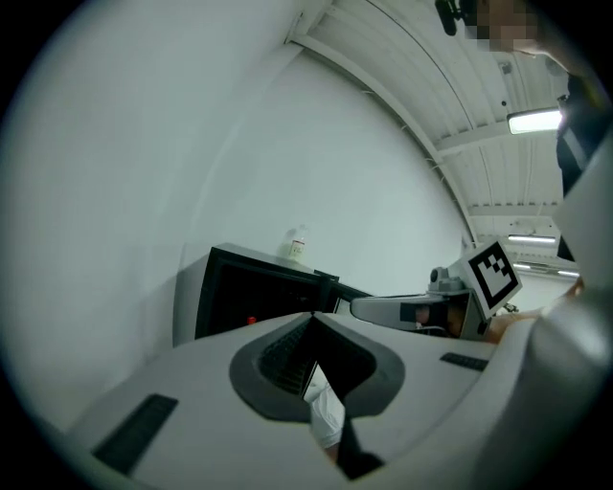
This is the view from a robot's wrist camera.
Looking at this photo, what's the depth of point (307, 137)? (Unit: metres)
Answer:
0.794 metres
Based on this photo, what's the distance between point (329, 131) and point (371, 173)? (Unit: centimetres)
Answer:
44.6 centimetres
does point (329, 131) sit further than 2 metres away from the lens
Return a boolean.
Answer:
false
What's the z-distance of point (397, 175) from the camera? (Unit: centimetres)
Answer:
116.9 centimetres
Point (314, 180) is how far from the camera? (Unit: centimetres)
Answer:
82.8 centimetres
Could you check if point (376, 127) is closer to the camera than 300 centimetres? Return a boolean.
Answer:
true
